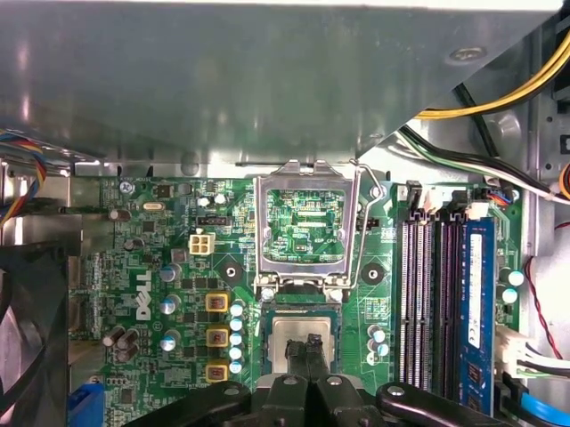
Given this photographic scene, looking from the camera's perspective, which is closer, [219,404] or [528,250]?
[219,404]

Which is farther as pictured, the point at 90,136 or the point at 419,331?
the point at 419,331

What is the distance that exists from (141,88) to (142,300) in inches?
5.44

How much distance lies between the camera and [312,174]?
0.16m

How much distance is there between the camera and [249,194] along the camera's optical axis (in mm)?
187

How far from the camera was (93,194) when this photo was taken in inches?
7.03

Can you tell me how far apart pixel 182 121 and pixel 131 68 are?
39mm

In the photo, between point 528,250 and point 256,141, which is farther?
point 528,250

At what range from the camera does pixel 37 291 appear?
124 millimetres

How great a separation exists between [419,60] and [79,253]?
0.16 metres

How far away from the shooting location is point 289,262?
18.4 cm

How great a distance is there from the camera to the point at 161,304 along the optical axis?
17.8 cm

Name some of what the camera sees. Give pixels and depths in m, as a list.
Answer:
- green motherboard (160, 257): 0.187 m
- cpu (303, 330): 0.182 m

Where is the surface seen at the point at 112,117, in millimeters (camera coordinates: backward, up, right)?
(-102, 29, -51)

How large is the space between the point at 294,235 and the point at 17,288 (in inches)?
4.69

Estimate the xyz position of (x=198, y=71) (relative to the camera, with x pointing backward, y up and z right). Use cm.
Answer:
(-6.9, 2.9, -1.7)

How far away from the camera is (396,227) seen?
7.41 inches

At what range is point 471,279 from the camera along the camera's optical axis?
6.70 inches
